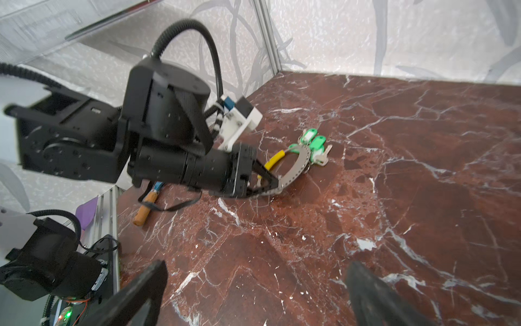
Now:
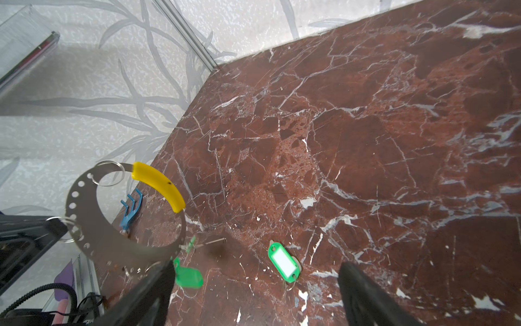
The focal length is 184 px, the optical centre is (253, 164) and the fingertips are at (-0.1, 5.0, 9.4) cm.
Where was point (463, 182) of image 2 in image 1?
out of view
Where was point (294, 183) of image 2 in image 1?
[352, 218]
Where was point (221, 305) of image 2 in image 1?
[246, 308]
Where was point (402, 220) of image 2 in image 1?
[483, 311]
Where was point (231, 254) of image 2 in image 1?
[266, 261]
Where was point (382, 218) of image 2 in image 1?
[457, 298]
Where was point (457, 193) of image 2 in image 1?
out of view
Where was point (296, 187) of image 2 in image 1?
[355, 223]
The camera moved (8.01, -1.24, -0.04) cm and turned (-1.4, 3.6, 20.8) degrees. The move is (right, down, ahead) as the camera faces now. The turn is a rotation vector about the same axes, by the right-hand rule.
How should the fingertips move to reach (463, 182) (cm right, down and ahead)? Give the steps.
Match in image 1: out of view, so can't triangulate
Depth ≈ 17.3 cm
Right of the camera = (x - centre x) · depth / focal length = (463 - 253) · 17.3 / 184 = 19.7 cm
Down from the camera = (y - centre y) · depth / focal length = (182 - 164) · 17.3 / 184 = 1.7 cm
From the fingertips = (right, down, depth) - fingertips = (19.7, 1.7, 17.3) - (-0.1, 5.0, 9.4) = (19.8, -3.3, 7.9) cm
Between the fingers? no
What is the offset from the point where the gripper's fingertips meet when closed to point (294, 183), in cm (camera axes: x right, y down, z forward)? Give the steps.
Match in image 1: (352, 218)
Lens distortion: small
Without the rotation = (352, 218) rotated by (1.4, -3.6, -20.8) degrees = (349, 176)
Parallax in x = 349 - 294 = 55 px
Pixels from centre = 349 - 253 = 96 px
Depth = (focal length · move right - pixels from centre · move ahead) / parallax = (184 · 8.01 - 96 · (-0.04)) / 55 = (1473.84 - (-3.84)) / 55 = 1477.68 / 55 = 26.9 cm
Right of the camera ≈ 5.8 cm
Down from the camera ≈ 2.6 cm
From the fingertips = (right, down, depth) - fingertips = (5.8, 2.6, 26.9) - (-0.1, 5.0, 9.4) = (5.9, -2.4, 17.5) cm
Between the fingers? no
